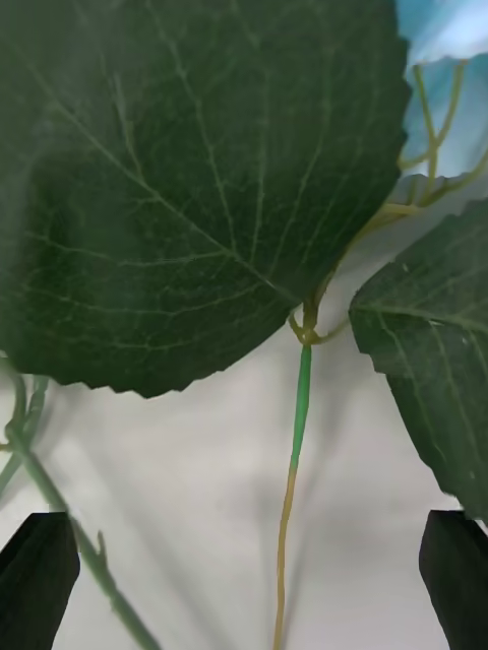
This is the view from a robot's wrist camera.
* **point (113, 613) camera range (centimeters):** 18.6
* **point (39, 405) distance from lens (centimeters):** 18.1
* **depth to point (376, 450) (centimeters):** 14.0
* **camera-to-point (319, 360) distance (centimeters):** 14.1
